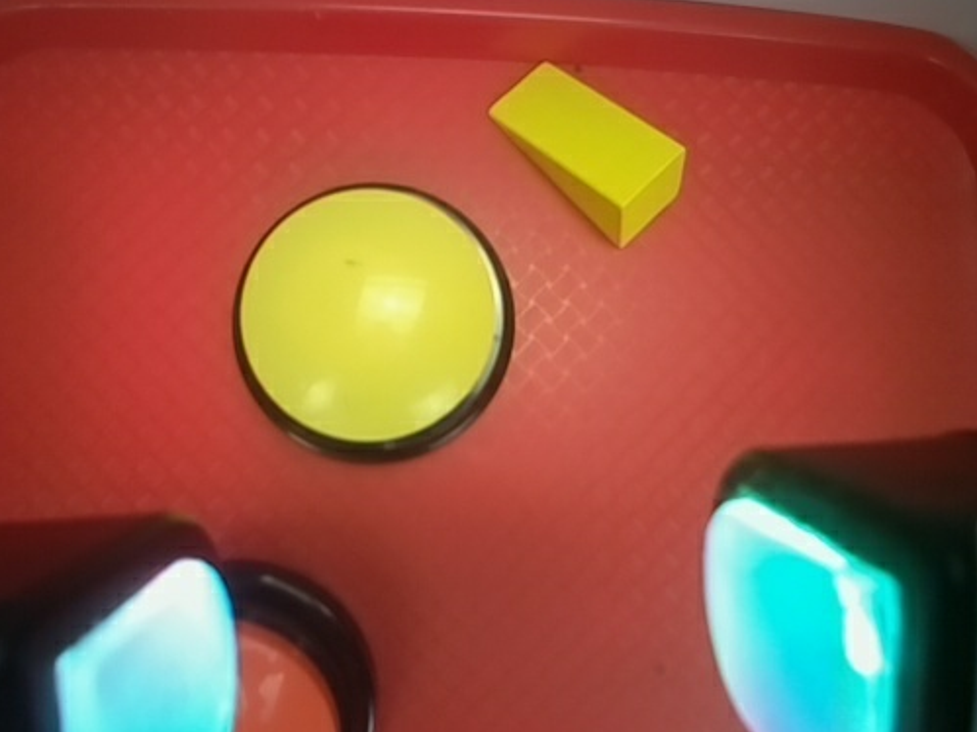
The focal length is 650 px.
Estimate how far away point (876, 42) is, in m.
0.218
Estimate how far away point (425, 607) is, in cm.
20.6
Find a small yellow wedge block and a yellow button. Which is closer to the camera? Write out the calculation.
Small yellow wedge block: pixel (611, 163), depth ≈ 20.2 cm
Yellow button: pixel (376, 306), depth ≈ 17.6 cm
Comparison: 17.6 < 20.2
Closer to the camera: yellow button
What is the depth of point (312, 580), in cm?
20.4
